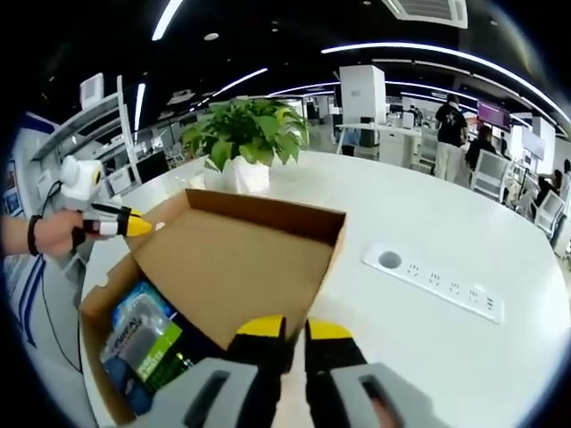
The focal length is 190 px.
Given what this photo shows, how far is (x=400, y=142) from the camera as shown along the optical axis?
225.4 cm

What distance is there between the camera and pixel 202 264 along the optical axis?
0.631ft

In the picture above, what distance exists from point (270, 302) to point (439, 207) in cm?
51.0

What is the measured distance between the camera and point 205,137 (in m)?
0.431

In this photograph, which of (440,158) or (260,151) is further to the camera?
(440,158)

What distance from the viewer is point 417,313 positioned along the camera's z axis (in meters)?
0.197

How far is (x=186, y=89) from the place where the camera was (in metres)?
3.664

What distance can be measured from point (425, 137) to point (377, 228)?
2696mm

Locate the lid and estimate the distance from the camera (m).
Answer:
[232, 258], 0.196 m

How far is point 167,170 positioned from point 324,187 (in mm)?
2525

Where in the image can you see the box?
(95, 331)

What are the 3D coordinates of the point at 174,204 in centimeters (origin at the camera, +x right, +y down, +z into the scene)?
(-20.4, -4.3, 27.4)

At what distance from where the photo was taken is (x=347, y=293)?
0.246 m

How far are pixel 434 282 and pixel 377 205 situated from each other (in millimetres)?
253

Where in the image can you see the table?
[419,214]

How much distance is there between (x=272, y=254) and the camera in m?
0.194

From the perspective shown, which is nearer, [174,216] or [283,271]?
[283,271]

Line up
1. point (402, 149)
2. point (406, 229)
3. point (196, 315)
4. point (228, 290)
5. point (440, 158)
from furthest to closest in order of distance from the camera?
point (402, 149), point (440, 158), point (406, 229), point (228, 290), point (196, 315)

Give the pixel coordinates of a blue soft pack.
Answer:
[143,288]

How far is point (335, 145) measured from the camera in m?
4.350

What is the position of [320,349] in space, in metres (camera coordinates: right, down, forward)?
(0.013, 0.056, 0.075)

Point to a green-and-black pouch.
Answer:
(151,347)

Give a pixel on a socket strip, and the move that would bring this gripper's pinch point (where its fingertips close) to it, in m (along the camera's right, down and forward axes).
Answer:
(434, 281), offset (0.215, 0.028, 0.103)
